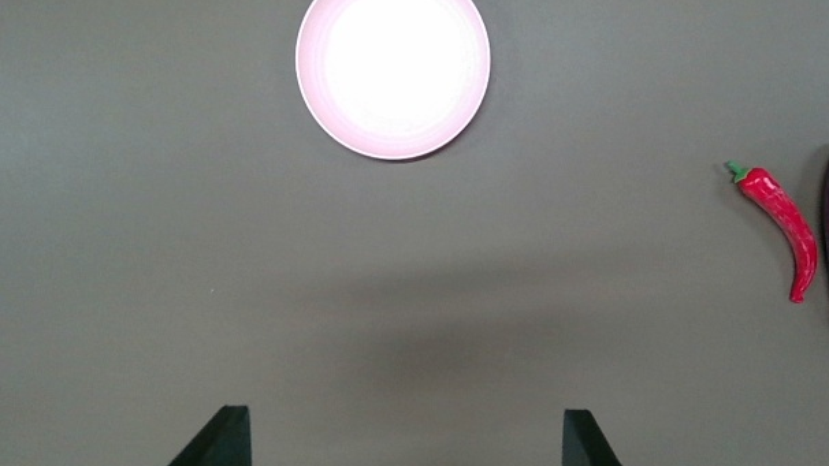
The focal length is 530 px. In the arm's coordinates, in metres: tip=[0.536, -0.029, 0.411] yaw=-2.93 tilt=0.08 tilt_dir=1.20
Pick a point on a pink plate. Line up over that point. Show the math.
Pink plate: at (393, 58)
Spot straight below the gripper: (450, 215)
Gap right in the image ≈ -0.056 m
Gap up in the image ≈ 0.167 m
Image right, in the arm's axes = (cos(yaw), sin(yaw)) = (cos(-2.93), sin(-2.93)) = (-0.978, -0.210)
Image up, in the arm's axes = (-sin(yaw), cos(yaw)) = (0.210, -0.978)
Move = gap right × image right + gap up × image up = -0.056 × (-0.978, -0.210) + 0.167 × (0.210, -0.978) = (0.090, -0.152) m
Target = tip + move = (0.536, -0.029) + (0.090, -0.152) = (0.626, -0.181) m
Length of the move = √(0.090² + (-0.152)²) = 0.177 m
Already lined up (within 0.02 m)? 0.177 ≥ 0.02, so no
